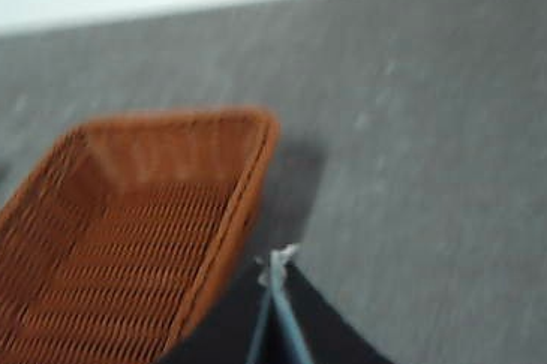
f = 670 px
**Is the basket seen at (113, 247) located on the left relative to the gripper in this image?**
yes

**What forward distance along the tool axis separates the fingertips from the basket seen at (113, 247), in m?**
0.335

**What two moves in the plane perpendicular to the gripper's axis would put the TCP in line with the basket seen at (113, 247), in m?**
left 0.126 / down 0.187

